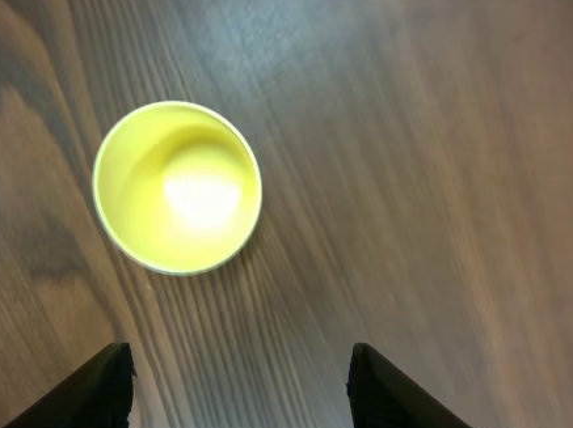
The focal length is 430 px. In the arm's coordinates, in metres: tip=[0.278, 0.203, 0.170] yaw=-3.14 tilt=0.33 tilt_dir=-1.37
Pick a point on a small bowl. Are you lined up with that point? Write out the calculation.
Small bowl: at (177, 172)
Spot straight below the gripper: (260, 227)
Error right in the image ~ -0.054 m
Error up in the image ~ 0.035 m
Image right, in the arm's axes = (cos(yaw), sin(yaw)) = (cos(-3.14), sin(-3.14)) = (-1.000, -0.002)
Image up, in the arm's axes = (-sin(yaw), cos(yaw)) = (0.002, -1.000)
Move = error right * image right + error up * image up = -0.054 * (-1.000, -0.002) + 0.035 * (0.002, -1.000) = (0.054, -0.035) m
Target = tip + move = (0.278, 0.203) + (0.054, -0.035) = (0.332, 0.168) m
Distance to move = sqrt(0.054**2 + (-0.035)**2) = 0.064 m
Lined up (within 0.02 m)? 0.064 >= 0.02, so no
